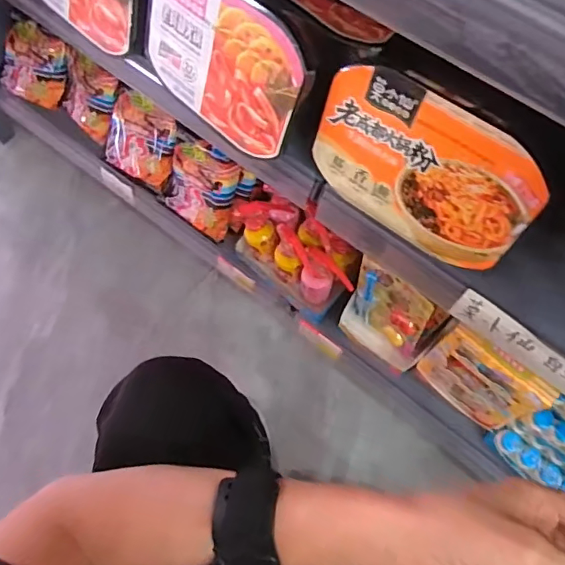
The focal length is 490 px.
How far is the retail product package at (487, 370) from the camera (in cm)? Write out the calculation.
Endpoints: (444, 335), (547, 408)
True size ≈ 14.2 cm
Size in the image = √((547 - 444)² + (408 - 335)²) = 126 px
Distance = focal length · true size / size in the image = 490 · 14.2 / 126 = 55.2 cm
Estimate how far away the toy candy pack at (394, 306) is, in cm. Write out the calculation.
Endpoints: (358, 273), (442, 331)
True size ≈ 12.3 cm
Size in the image = √((442 - 358)² + (331 - 273)²) = 102 px
Distance = focal length · true size / size in the image = 490 · 12.3 / 102 = 59.1 cm
